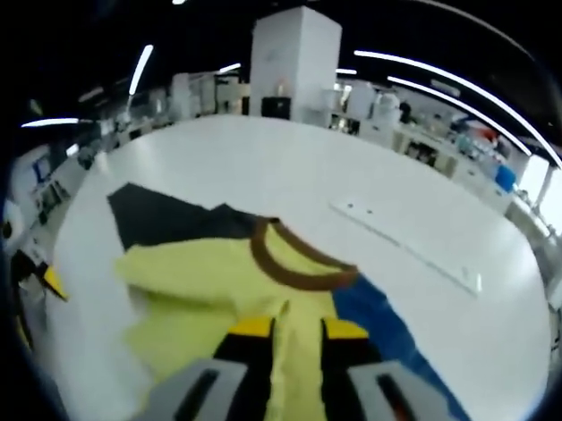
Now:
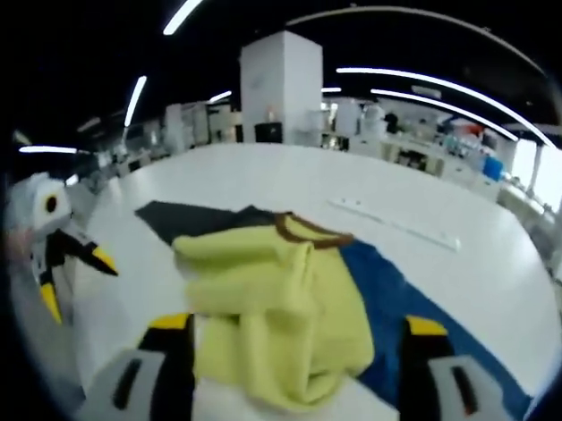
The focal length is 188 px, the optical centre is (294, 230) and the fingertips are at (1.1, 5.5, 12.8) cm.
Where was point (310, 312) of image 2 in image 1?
[275, 400]
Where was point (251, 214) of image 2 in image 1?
[224, 218]
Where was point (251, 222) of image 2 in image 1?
[222, 231]
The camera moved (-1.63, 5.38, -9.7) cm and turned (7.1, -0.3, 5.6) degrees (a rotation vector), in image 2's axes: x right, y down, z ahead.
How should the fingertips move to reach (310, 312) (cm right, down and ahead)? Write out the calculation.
Match in image 1: (275, 400)
Lens distortion: too large to triangulate
Estimated depth ≈ 17.6 cm
Right of the camera ≈ 1.6 cm
Down from the camera ≈ 8.3 cm
Offset = (right, down, depth) − fingertips = (1.6, 8.3, 17.6) − (1.1, 5.5, 12.8) = (0.5, 2.8, 4.8) cm
Is that point where the fingertips would close? no
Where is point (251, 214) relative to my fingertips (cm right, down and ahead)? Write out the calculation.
Match in image 1: (224, 218)
Lens distortion: small
With the camera's turn undone = (224, 218) rotated by (-7.1, 0.3, -5.6) degrees = (225, 248)
Parallax in y = 248 − 214 = 34 px
Pixels from centre = 248 − 230 = 18 px
Depth = (focal length × move down − pixels from centre × move ahead) ÷ parallax = (188 × 5.38 − 18 × (-9.7)) ÷ 34 = (1011.44 − (-174.6)) ÷ 34 = 1186.04 ÷ 34 = 34.9 cm
Right of the camera ≈ -8.1 cm
Down from the camera ≈ -2.9 cm
Offset = (right, down, depth) − fingertips = (-8.1, -2.9, 34.9) − (1.1, 5.5, 12.8) = (-9.2, -8.4, 22.1) cm
Is that point where the fingertips would close? no
